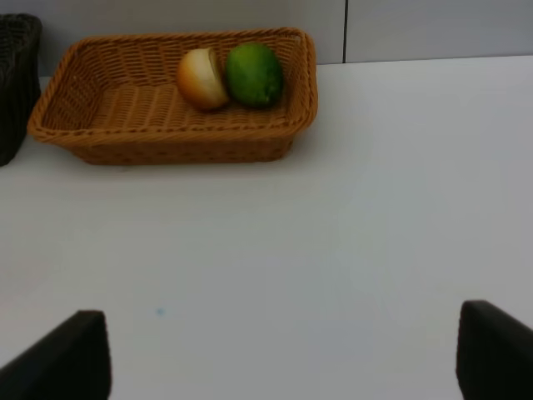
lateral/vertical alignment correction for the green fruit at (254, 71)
14 millimeters left, 1 millimeter up.
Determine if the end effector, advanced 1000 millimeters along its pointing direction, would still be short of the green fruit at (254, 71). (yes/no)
No.
